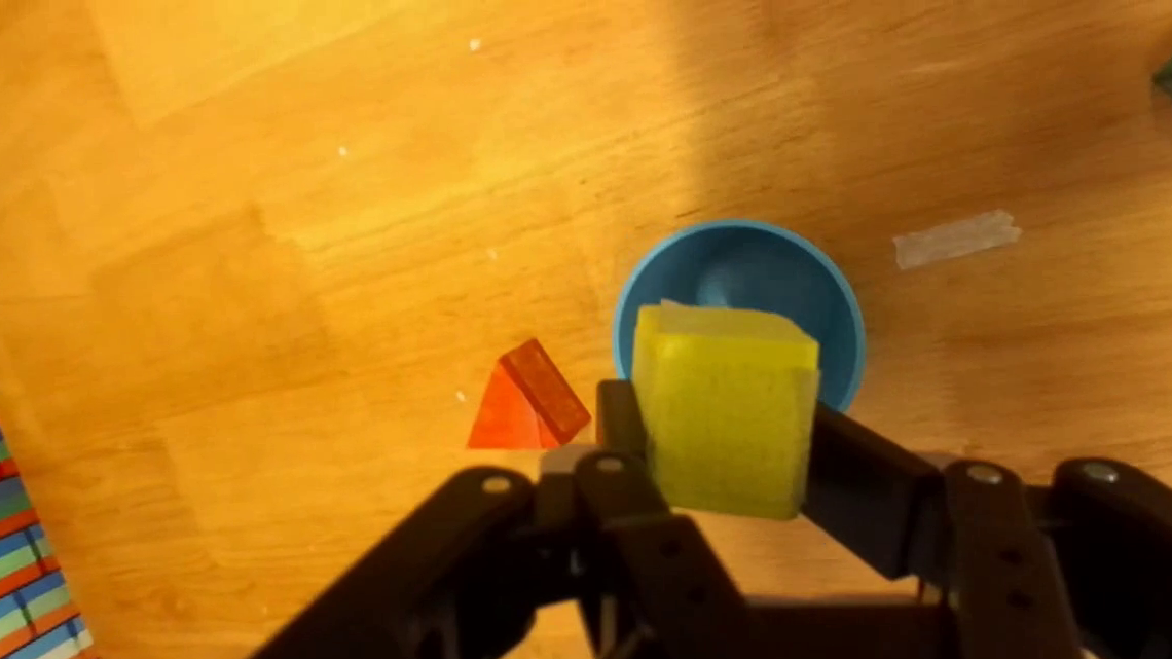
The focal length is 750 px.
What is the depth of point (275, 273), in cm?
39.4
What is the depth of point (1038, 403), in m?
0.28
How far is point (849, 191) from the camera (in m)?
0.28
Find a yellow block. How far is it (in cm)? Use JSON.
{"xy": [727, 376], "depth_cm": 13.3}
